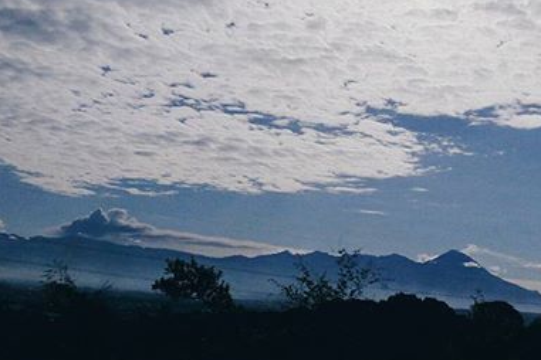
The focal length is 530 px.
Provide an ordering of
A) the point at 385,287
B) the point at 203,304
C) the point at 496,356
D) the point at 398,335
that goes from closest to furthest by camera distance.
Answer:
1. the point at 496,356
2. the point at 398,335
3. the point at 385,287
4. the point at 203,304

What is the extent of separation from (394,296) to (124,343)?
20.4m

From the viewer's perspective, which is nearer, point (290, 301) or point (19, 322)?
point (19, 322)

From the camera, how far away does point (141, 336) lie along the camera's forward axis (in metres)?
39.4

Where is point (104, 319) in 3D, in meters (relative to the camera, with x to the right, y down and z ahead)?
(-12.65, 10.80, 41.74)

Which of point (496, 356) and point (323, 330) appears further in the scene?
point (323, 330)

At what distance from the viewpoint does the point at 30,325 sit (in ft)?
124

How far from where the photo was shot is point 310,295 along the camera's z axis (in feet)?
185

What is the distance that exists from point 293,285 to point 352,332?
808 inches

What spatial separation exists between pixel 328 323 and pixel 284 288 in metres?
19.2

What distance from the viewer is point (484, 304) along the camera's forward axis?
4115 centimetres

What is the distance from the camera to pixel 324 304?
43120 millimetres

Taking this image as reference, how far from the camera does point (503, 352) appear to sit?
31.7 metres

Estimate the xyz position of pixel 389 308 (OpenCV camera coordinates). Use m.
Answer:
(9.12, 9.87, 40.50)

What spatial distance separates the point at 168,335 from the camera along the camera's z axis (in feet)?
130

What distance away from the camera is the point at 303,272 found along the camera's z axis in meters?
58.4

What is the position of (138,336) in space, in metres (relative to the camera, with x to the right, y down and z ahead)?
(-9.52, 11.47, 39.50)

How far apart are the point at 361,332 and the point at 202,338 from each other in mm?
11491

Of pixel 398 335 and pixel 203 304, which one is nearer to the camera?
pixel 398 335

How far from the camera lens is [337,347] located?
34196mm

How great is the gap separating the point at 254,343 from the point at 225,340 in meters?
3.01

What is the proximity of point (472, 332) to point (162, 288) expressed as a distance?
3634 centimetres

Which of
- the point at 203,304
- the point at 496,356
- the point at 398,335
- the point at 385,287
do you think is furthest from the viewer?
the point at 203,304
